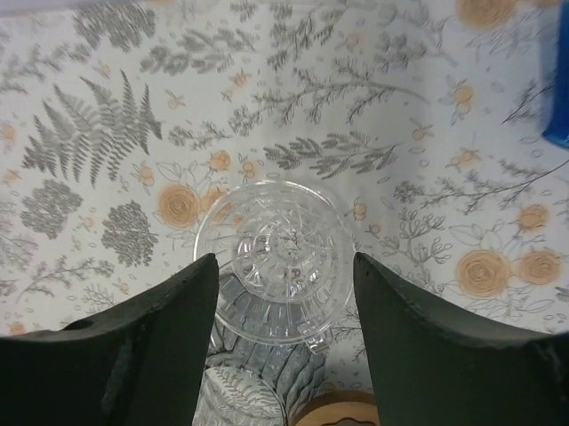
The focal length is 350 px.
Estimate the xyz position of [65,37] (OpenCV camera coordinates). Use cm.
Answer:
(-20.5, -16.5, 31.6)

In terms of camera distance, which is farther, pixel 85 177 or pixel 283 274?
pixel 85 177

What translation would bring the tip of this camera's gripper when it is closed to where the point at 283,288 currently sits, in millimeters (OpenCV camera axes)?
(-2, 44, 156)

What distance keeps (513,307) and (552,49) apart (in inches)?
7.59

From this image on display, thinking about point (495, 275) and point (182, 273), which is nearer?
point (182, 273)

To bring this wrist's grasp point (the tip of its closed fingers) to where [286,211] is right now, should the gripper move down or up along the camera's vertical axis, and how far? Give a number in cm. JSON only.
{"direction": "up", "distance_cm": 2.4}

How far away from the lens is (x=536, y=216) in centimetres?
26.0

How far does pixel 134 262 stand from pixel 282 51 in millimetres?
234

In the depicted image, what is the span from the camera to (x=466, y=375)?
0.055 meters

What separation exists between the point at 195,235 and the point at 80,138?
14.5 cm

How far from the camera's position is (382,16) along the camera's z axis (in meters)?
0.263

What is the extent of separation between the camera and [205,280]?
124mm

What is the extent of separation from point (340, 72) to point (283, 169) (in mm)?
90

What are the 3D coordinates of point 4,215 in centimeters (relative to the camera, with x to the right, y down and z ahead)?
(-29.2, -0.2, 35.5)

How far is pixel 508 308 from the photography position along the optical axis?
272 mm

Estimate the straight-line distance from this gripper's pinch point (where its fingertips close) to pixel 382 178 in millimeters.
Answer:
159

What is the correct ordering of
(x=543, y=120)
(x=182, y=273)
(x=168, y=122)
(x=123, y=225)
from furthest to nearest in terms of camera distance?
(x=123, y=225)
(x=168, y=122)
(x=543, y=120)
(x=182, y=273)

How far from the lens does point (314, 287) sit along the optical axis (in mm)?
300

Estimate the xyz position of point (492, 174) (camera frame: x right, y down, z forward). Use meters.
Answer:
(0.155, -0.032, 0.262)

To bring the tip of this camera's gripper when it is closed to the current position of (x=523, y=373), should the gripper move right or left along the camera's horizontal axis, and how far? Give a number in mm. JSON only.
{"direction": "right", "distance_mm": 33}

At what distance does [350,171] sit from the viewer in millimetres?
283

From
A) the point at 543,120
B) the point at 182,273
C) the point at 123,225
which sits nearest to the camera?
the point at 182,273

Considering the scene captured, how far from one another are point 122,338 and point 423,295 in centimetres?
7.4

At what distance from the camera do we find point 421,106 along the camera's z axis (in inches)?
10.47

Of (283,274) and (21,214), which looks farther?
(21,214)

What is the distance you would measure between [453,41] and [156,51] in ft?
0.798

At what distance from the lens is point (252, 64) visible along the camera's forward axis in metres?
0.287
